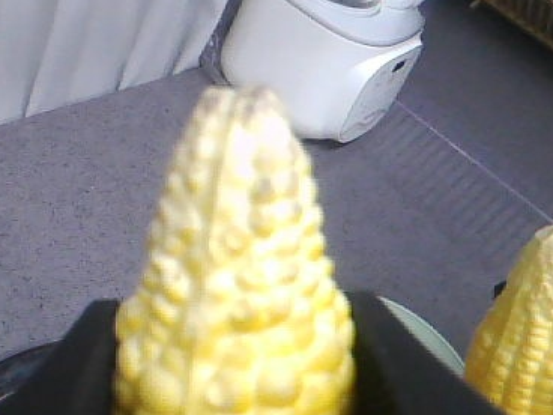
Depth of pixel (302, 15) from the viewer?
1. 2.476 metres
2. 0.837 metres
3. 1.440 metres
2
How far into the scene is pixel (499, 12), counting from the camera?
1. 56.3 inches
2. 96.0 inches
1
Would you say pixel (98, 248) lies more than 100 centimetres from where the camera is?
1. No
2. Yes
1
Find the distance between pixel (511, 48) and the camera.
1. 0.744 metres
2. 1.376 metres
2
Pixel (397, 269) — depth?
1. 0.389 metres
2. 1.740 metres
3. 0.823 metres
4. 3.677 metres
3
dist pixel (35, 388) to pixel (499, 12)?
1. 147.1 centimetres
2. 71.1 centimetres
1
